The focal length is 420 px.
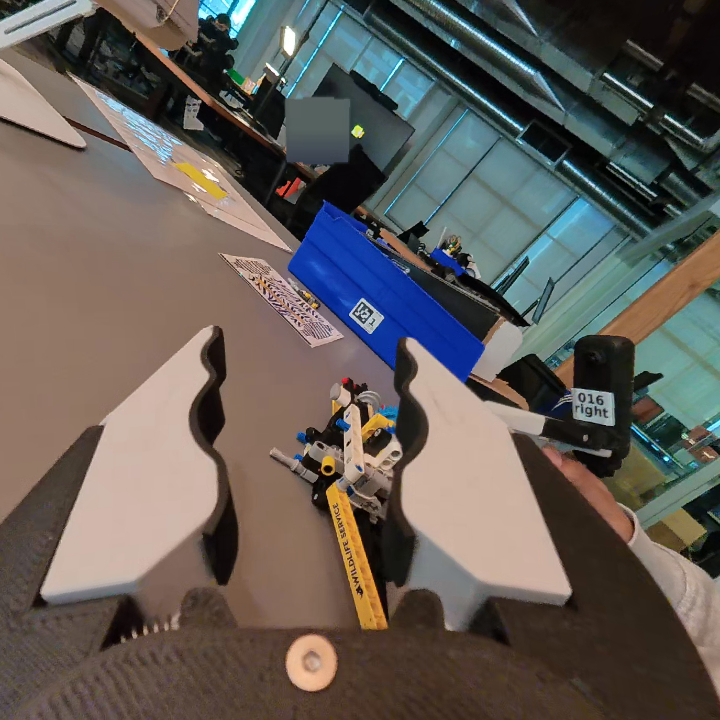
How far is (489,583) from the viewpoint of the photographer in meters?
0.064

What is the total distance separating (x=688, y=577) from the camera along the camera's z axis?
344 millimetres

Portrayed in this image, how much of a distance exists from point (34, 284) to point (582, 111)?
578.6 cm

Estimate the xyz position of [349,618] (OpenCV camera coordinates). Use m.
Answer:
(-0.007, 0.120, 0.192)

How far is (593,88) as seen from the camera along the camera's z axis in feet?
14.152

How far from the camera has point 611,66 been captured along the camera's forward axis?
4.096 meters

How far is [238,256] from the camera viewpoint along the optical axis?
486mm

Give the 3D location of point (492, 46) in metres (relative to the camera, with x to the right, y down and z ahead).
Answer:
(1.363, -3.346, 4.819)

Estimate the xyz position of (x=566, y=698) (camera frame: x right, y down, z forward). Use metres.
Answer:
(0.023, 0.038, 0.049)

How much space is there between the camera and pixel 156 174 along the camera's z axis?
1.635ft

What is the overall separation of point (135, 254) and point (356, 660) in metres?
0.337

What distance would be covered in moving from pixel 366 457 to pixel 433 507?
16.6 cm

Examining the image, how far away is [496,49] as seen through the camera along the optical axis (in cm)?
480.5

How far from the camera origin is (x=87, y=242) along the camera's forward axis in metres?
0.277

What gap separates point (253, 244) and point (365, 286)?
0.530 feet

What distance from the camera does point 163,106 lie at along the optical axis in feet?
7.275
